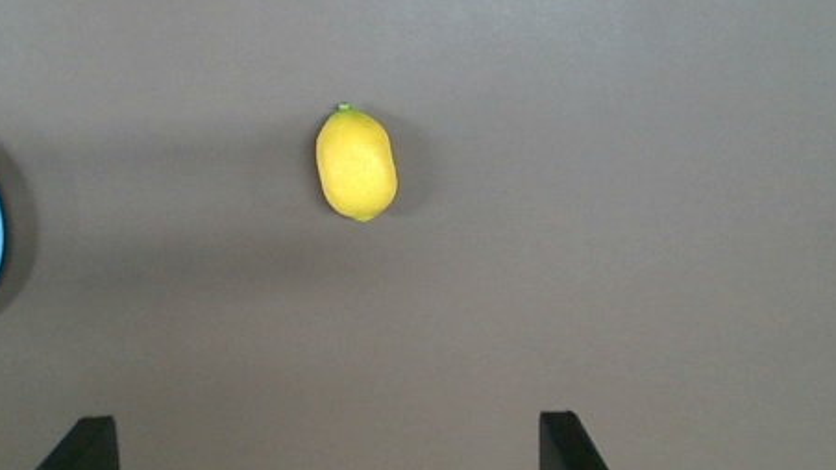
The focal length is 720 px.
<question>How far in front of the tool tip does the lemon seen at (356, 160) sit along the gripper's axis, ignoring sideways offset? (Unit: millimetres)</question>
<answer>381</answer>
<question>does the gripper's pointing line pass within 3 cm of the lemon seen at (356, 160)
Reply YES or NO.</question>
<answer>YES</answer>
